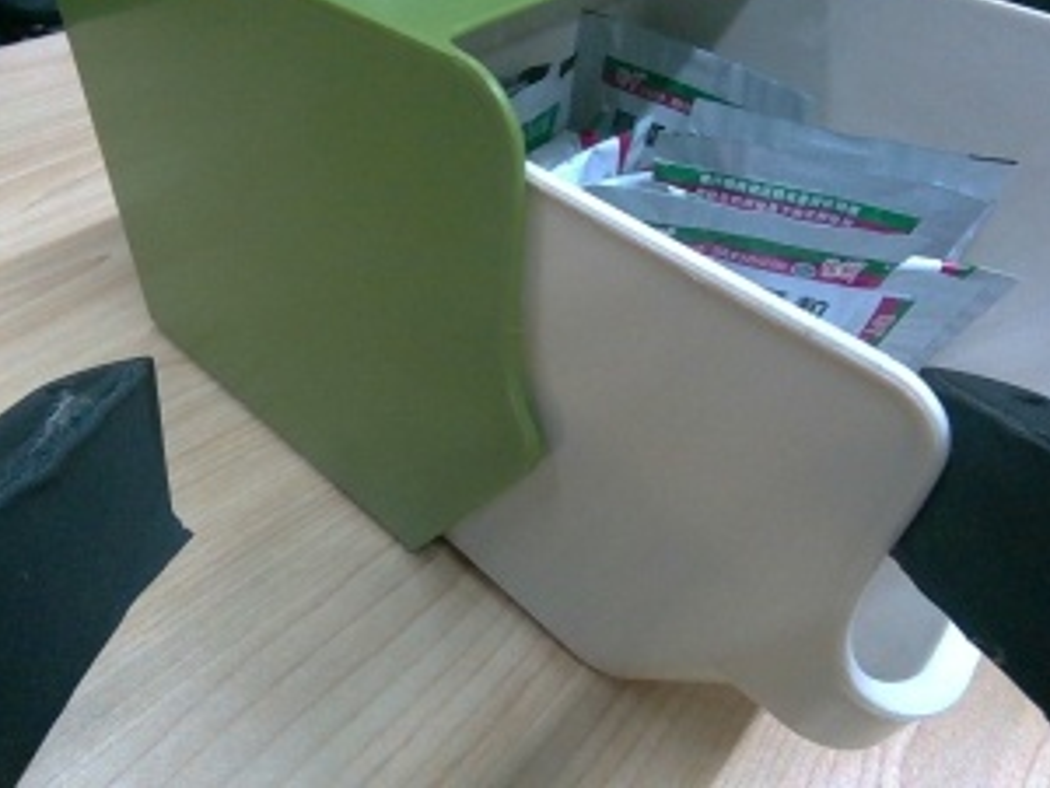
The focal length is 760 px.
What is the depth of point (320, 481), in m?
0.207
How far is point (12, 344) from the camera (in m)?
0.236
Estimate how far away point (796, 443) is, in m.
0.085
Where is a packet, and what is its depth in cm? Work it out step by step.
Location: (642, 75)
Edges: (574, 73), (784, 86)
Apparent span = √((784 − 574)² + (86 − 73)²) = 210 px
True span ≈ 5.5 cm
Distance from the camera = focal length × true span / apparent span = 760 × 5.5 / 210 = 19.9 cm
